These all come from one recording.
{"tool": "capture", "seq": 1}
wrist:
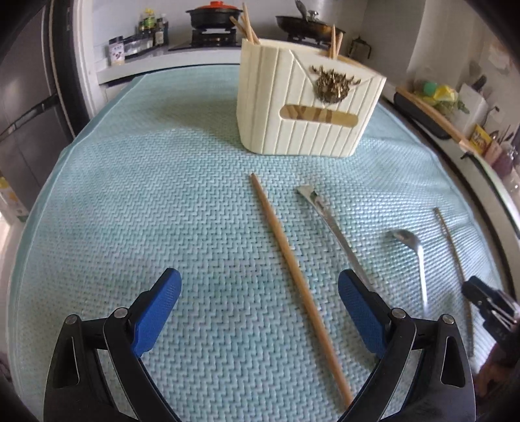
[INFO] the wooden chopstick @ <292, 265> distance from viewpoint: 0.146 meters.
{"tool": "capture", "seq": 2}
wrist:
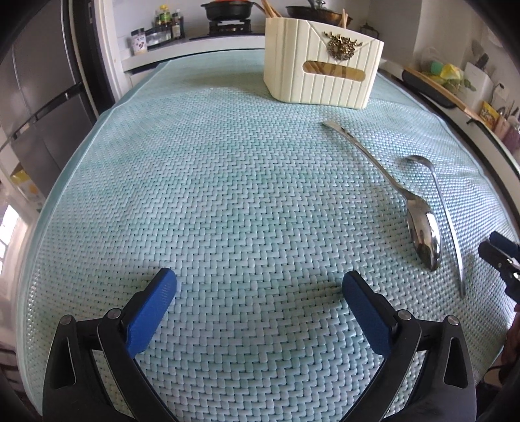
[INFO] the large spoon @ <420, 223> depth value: 0.120 meters.
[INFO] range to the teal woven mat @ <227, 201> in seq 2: 0.146 meters.
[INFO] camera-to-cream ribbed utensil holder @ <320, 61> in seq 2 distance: 0.191 meters.
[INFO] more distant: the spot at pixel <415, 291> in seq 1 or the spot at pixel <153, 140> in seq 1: The spot at pixel <153, 140> in seq 1.
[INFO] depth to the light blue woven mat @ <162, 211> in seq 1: 0.166 meters.
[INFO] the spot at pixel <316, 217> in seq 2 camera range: 0.138 meters.
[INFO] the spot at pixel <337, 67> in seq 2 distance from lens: 0.198 meters.
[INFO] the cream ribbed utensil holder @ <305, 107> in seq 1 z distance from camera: 0.179 meters.
